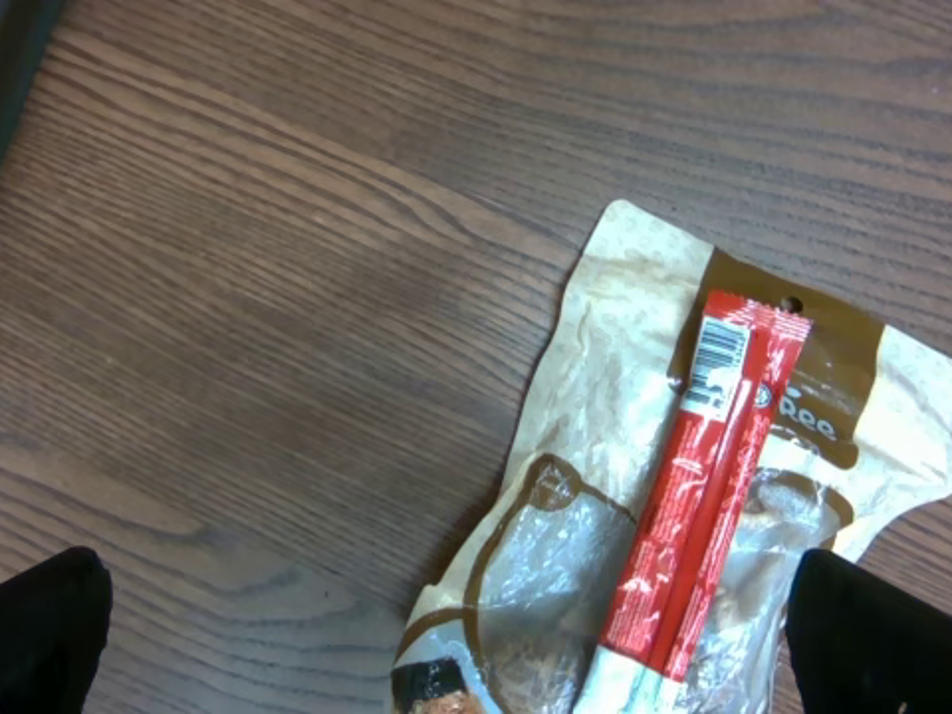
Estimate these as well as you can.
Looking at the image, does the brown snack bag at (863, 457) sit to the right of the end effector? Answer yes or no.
Yes.

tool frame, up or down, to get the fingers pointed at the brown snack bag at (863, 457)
Down.

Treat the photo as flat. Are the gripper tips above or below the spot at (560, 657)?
Above.

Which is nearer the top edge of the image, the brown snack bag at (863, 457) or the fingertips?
The brown snack bag at (863, 457).

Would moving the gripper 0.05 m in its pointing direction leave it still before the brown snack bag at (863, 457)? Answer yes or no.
Yes.

